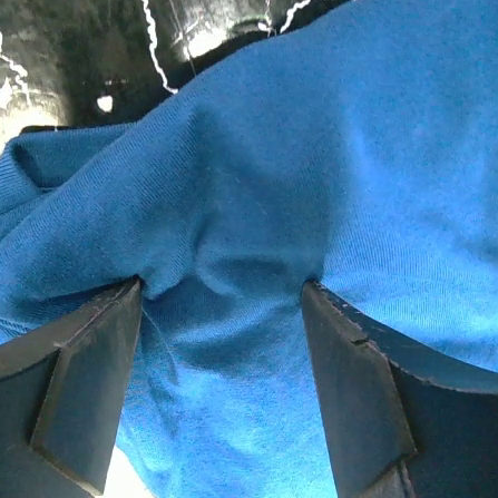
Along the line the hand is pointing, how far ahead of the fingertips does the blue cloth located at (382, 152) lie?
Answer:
1.8 cm
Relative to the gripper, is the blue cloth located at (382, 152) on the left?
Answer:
no
